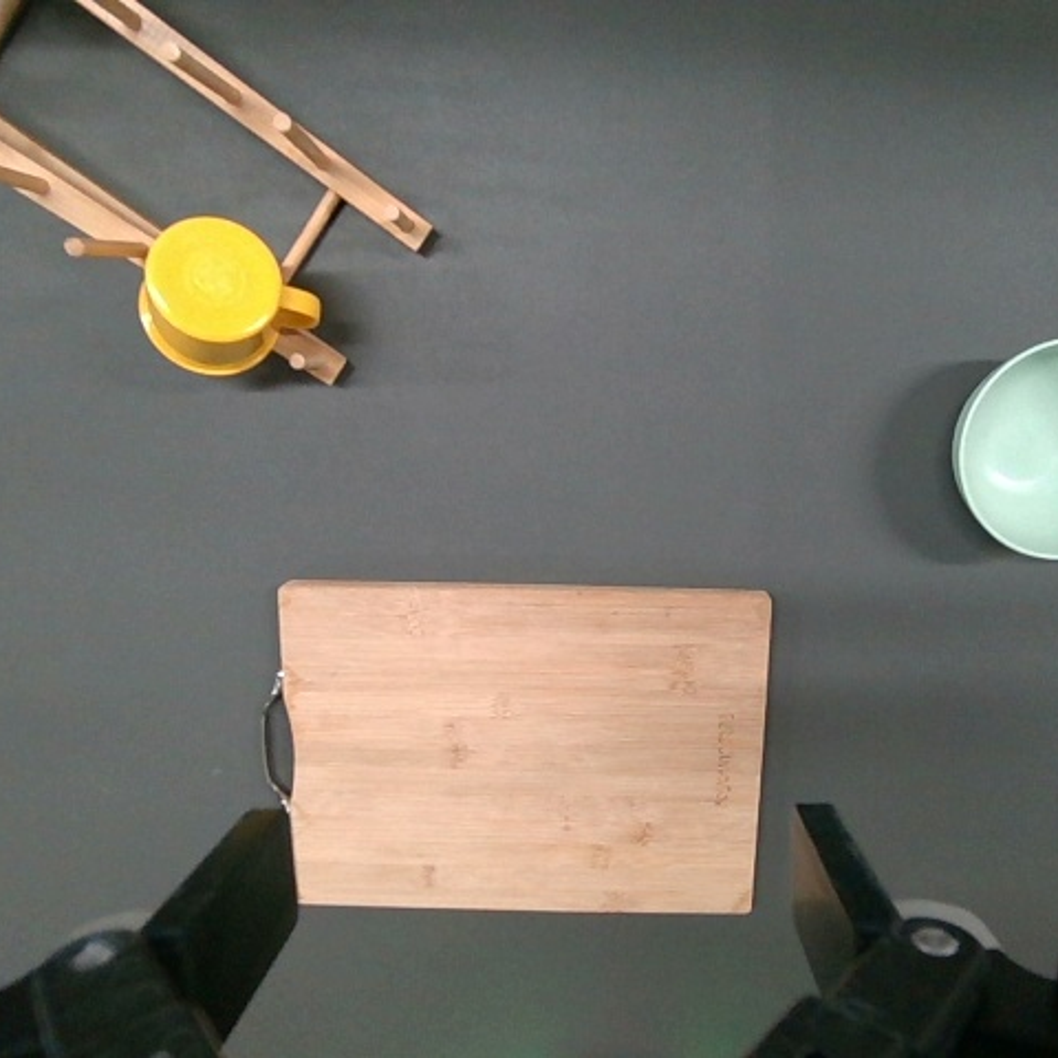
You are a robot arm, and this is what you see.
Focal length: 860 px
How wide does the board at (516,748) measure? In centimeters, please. About 32.5 cm.
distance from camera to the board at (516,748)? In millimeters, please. Close to 592 mm.
